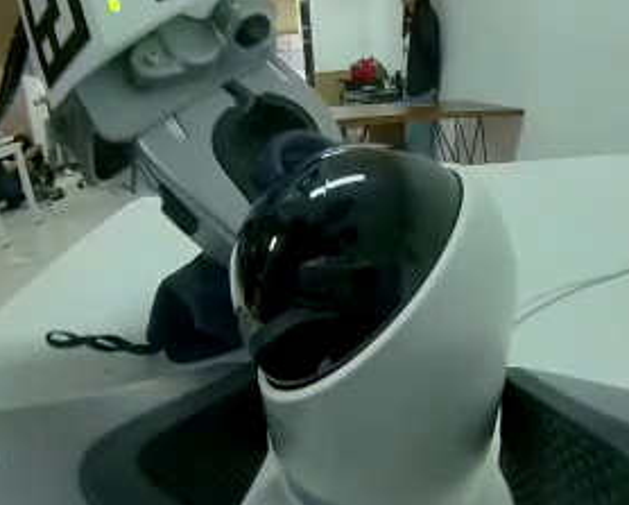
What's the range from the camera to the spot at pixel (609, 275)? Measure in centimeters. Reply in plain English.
The z-distance from the camera to the spot at pixel (609, 275) is 18.3 centimeters.
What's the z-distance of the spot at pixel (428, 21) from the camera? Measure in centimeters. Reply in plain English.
The spot at pixel (428, 21) appears at a camera distance of 185.9 centimeters.
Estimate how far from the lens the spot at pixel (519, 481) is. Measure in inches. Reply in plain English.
The spot at pixel (519, 481) lies at roughly 2.7 inches from the camera.
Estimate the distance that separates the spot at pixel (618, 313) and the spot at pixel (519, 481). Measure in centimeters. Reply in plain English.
The estimated distance from the spot at pixel (519, 481) to the spot at pixel (618, 313) is 15.3 centimeters.
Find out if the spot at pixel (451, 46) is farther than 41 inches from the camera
yes
